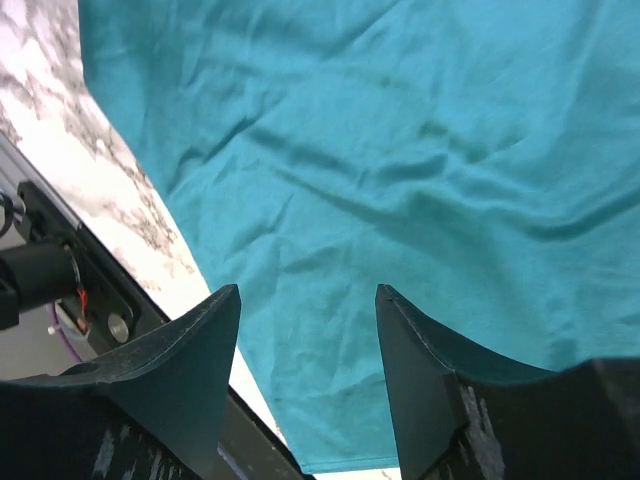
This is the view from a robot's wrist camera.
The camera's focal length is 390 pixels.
Question: Hey, is the cloth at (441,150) within 0.15 metres of your fingertips right now? Answer yes or no.
Answer: Yes

